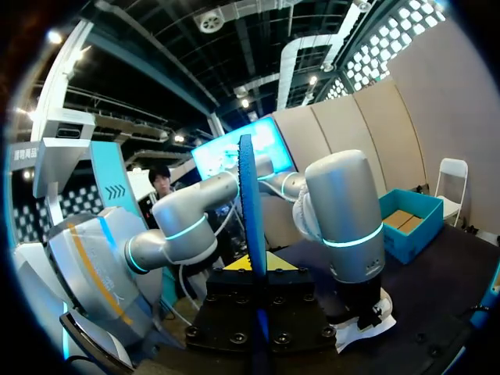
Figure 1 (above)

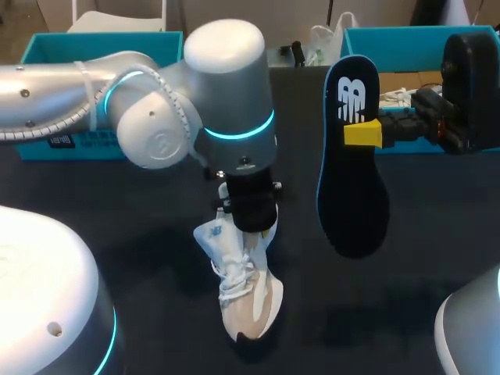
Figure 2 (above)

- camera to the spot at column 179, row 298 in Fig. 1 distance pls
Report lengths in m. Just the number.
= 2.00
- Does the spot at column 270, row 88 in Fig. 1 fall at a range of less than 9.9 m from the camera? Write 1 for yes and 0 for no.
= 1
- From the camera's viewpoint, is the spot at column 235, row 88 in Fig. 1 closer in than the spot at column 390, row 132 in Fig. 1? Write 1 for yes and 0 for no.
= 0
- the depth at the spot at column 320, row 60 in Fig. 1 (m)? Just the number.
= 4.04
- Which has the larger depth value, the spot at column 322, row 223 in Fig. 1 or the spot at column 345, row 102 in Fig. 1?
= spot at column 345, row 102 in Fig. 1
